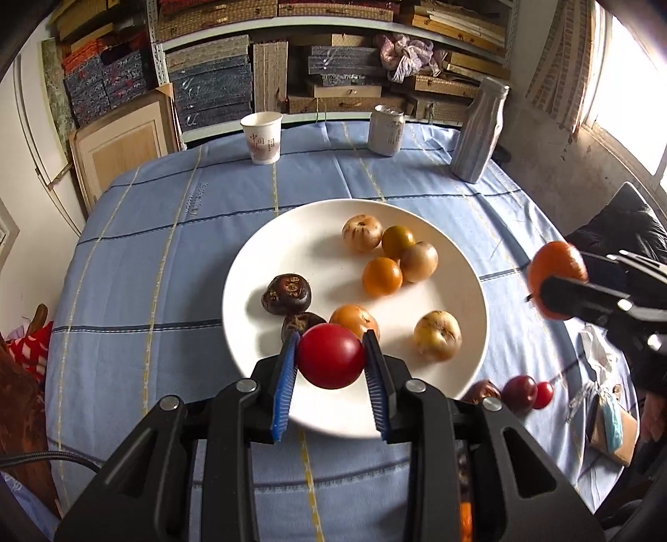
Which is nearer to bumping into the bottom border of the picture: the metal bottle at (480, 132) or the small red fruit at (329, 354)?
a: the metal bottle b: the small red fruit
Answer: b
Does the white paper cup at (260, 126) need a smaller clear spot on the shelf than the small red fruit at (329, 354) before the robot sets it down?
a: yes b: no
Answer: b
To make 'the small red fruit at (329, 354) is ___ the camera than the metal bottle at (480, 132)' false, which would you put in the blank, farther from or closer to?
a: closer to b: farther from
Answer: b
In the camera's image, would moving the white paper cup at (260, 126) straight to the right head it toward the metal bottle at (480, 132)?
a: no b: yes
Answer: b
Turn the picture a quarter turn counterclockwise: would the metal bottle at (480, 132) be above or below the white paper cup at (260, 126)?
a: above b: below
Answer: a
